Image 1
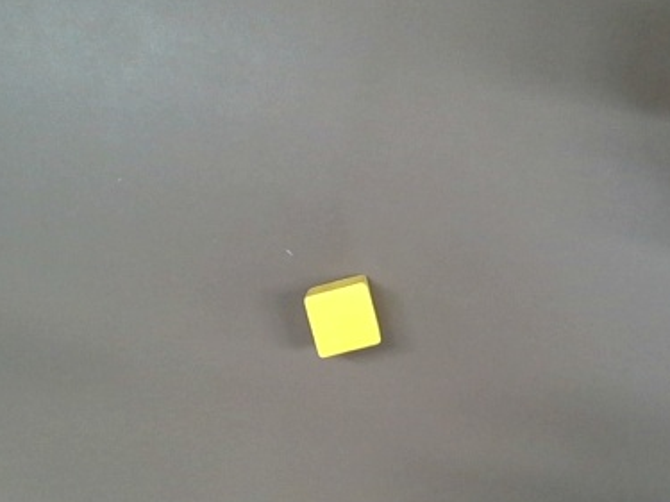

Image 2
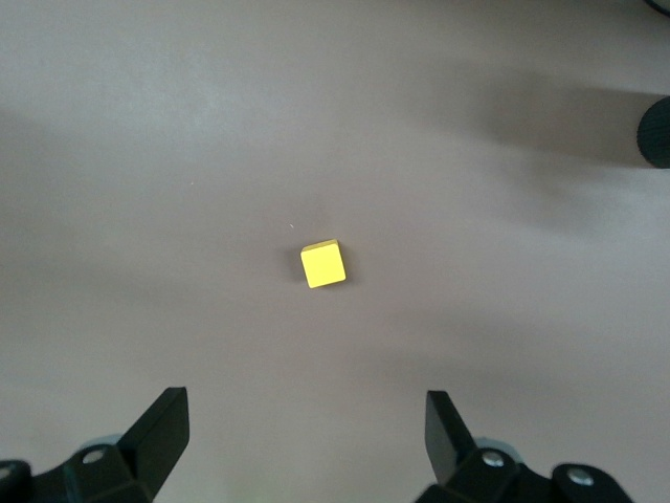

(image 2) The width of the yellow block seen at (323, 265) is 0.052 m.
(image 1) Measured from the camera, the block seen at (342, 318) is 0.528 m away.
